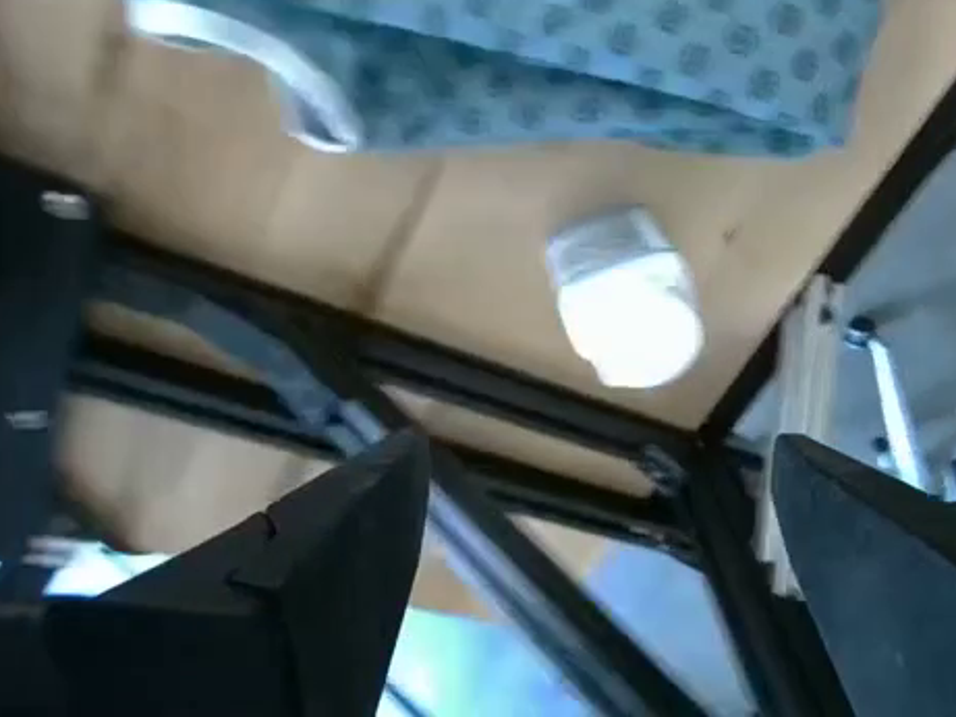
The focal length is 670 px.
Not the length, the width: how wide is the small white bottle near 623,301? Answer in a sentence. In reality, the small white bottle near 623,301 is 5.2 centimetres wide.
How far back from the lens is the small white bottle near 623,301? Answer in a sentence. The distance from the camera to the small white bottle near 623,301 is 24.0 centimetres.
